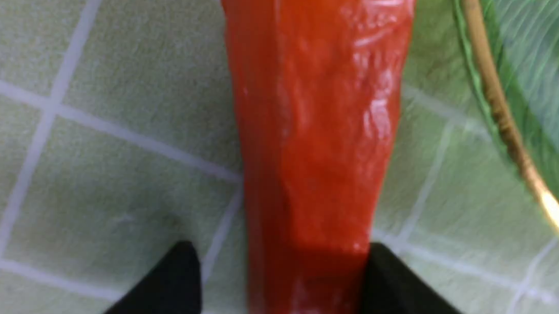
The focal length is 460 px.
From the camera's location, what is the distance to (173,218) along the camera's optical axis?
0.378 feet

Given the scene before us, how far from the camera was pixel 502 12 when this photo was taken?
12.5cm

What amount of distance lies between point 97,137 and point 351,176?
0.059 metres

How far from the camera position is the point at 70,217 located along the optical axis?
109 mm

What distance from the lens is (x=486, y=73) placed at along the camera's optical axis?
0.094 meters

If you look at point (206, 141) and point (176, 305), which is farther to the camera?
point (206, 141)

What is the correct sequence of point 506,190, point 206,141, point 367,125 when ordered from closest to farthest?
1. point 367,125
2. point 206,141
3. point 506,190

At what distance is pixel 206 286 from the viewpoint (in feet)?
0.396

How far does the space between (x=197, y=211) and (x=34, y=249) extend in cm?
3.9

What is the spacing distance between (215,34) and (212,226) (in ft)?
0.156

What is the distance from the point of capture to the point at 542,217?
0.143m

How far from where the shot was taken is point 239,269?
0.122 m

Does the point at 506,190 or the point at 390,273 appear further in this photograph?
the point at 506,190

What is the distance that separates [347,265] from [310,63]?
44 millimetres

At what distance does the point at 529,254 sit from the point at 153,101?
0.120 meters

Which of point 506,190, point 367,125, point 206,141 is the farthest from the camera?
point 506,190

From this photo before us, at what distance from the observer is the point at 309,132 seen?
0.085 metres

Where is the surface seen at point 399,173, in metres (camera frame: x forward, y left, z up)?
(0.128, -0.033, -0.004)

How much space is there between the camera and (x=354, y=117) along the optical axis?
86mm

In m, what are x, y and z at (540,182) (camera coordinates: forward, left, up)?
(0.095, -0.053, -0.005)

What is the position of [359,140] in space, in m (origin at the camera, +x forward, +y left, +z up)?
(0.088, -0.015, 0.003)

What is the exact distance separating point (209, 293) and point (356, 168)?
5.7 centimetres
